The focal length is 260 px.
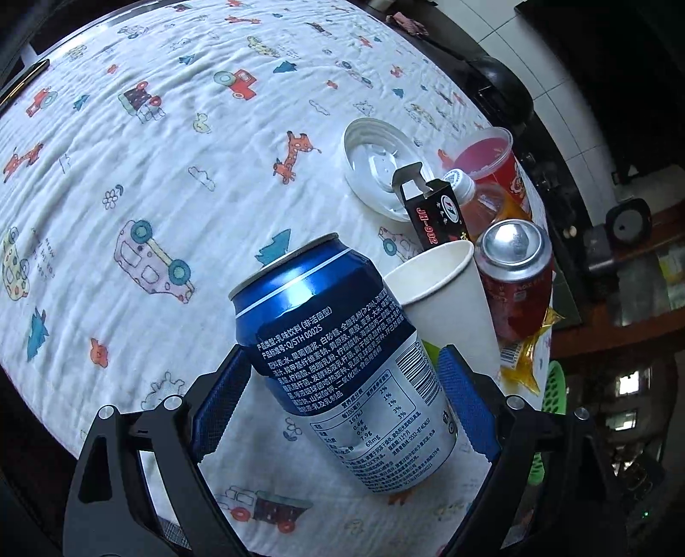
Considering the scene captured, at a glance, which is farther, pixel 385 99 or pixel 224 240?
pixel 385 99

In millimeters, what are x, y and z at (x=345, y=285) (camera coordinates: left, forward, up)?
(0, 92, -3)

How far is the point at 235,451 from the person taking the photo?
10.3 centimetres

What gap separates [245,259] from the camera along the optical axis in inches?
5.29

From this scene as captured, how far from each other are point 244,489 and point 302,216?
16.3cm

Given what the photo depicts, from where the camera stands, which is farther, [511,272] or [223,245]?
[511,272]

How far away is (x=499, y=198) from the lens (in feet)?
0.650

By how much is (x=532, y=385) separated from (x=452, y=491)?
13.4 cm

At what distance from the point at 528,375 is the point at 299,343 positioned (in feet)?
0.819

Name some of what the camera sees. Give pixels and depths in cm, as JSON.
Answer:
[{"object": "white lid", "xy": [372, 163], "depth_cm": 19.9}, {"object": "small bottle", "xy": [471, 189], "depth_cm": 19.6}, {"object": "white paper cup", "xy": [445, 291], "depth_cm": 11.8}, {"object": "red can", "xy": [513, 274], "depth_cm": 15.4}, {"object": "black box", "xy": [432, 210], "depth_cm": 17.2}, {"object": "yellow wrapper", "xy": [526, 356], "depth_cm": 21.0}]

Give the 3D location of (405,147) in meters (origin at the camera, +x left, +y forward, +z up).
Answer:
(-0.055, 0.216, 0.118)

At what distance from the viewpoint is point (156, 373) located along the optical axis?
0.096 metres

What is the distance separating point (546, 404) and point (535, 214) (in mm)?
455

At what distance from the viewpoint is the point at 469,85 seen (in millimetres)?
583

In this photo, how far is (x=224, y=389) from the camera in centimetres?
8.0

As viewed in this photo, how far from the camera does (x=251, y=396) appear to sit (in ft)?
0.384

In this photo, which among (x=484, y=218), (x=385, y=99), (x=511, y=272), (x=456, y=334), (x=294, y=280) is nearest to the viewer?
(x=294, y=280)

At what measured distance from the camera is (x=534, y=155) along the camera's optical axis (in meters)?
0.866
